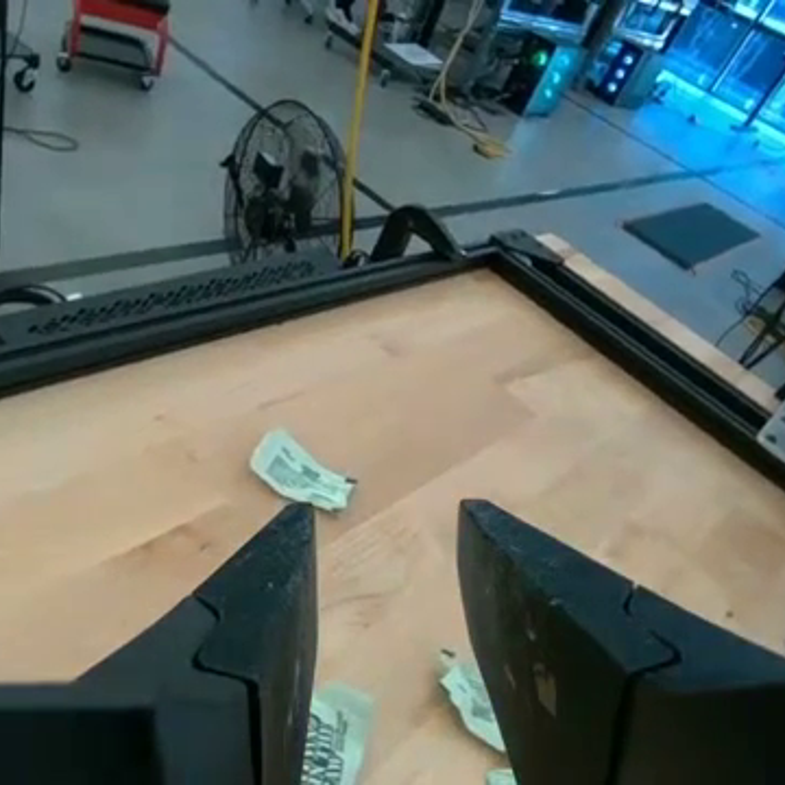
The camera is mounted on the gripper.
Check whether the sachet sits less than 10 centimeters away from the jaw tips.
Answer: no
